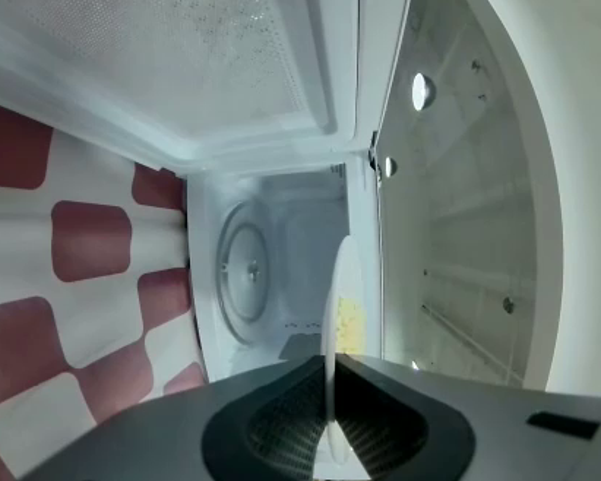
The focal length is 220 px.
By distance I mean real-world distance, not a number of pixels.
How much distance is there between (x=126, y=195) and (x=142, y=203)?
0.024 meters

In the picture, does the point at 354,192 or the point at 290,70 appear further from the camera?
the point at 354,192

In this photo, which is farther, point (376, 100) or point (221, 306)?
point (221, 306)

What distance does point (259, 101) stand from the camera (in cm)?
14.9

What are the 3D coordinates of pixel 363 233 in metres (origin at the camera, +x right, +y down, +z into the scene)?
(0.066, -0.008, 0.227)

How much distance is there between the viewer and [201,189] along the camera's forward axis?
0.272m

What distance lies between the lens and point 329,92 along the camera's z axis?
0.132m

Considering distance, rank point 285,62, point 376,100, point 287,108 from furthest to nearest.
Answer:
point 287,108 → point 376,100 → point 285,62

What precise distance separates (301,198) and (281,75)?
35.9 centimetres

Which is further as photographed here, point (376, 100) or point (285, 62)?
point (376, 100)

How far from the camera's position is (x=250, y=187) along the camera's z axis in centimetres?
38.0

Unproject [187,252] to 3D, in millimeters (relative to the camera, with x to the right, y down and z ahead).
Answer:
(-159, 16, 298)

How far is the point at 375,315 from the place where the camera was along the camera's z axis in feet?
0.740

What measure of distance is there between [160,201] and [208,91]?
168 mm

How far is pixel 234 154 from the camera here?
22.5 cm

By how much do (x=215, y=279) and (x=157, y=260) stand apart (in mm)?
79

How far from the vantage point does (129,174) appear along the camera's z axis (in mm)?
205

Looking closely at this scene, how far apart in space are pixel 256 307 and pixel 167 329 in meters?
0.174

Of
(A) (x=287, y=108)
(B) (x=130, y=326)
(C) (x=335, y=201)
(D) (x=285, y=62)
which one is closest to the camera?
(D) (x=285, y=62)

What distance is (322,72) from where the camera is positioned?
11.5cm

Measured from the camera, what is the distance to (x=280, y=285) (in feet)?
1.702

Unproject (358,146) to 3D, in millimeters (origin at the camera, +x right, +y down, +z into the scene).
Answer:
(56, -93, 203)

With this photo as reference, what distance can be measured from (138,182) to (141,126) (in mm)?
84
